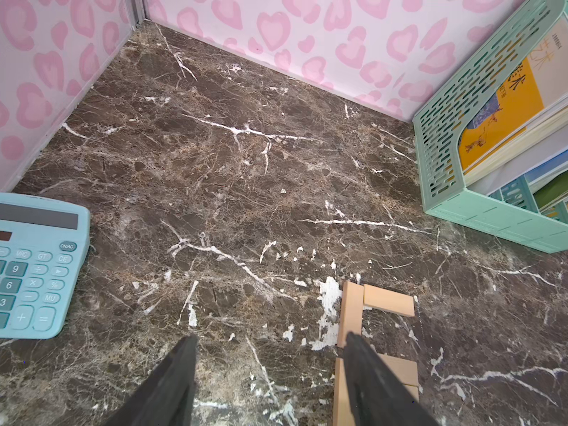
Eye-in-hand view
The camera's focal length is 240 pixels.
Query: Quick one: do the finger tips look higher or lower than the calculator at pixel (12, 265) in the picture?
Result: lower
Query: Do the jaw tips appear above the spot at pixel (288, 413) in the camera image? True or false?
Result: true
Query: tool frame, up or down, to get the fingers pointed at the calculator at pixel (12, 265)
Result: down
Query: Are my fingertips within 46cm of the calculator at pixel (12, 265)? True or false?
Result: true
